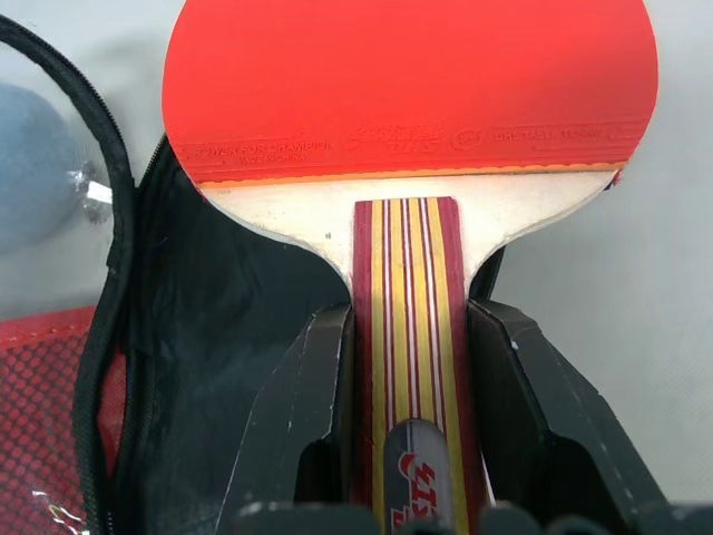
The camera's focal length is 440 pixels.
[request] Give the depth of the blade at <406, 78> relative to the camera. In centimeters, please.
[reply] 11.1 centimeters
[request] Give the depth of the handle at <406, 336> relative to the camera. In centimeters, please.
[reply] 8.7 centimeters
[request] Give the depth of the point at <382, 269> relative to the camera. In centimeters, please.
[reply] 9.4 centimeters
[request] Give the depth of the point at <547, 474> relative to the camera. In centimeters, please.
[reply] 6.1 centimeters
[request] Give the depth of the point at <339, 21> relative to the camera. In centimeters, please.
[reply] 11.4 centimeters
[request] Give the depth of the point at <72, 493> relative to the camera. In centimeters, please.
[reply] 15.7 centimeters
